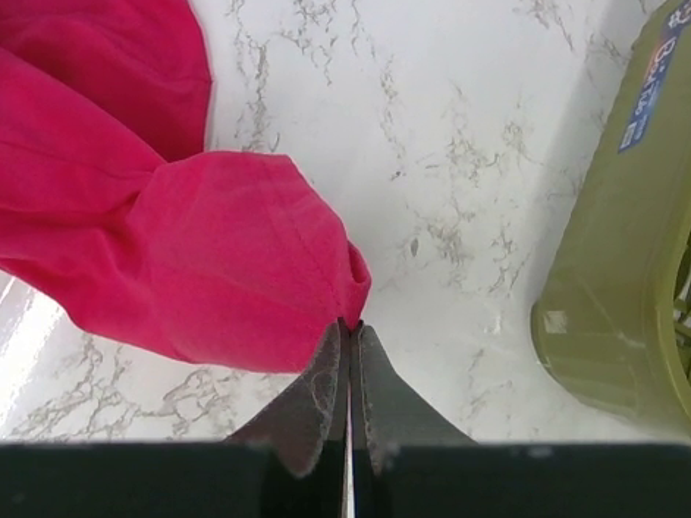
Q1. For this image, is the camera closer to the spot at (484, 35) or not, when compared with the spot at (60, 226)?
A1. no

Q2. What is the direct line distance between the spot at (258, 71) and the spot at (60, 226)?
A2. Just about 6.9 inches.

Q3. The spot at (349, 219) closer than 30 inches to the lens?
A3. yes

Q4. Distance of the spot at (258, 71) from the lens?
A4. Looks like 16.7 inches.

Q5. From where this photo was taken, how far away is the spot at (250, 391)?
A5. It's roughly 15.4 inches from the lens.

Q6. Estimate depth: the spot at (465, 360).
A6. The depth is 16.4 inches.

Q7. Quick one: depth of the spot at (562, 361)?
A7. Somewhere near 14.9 inches.

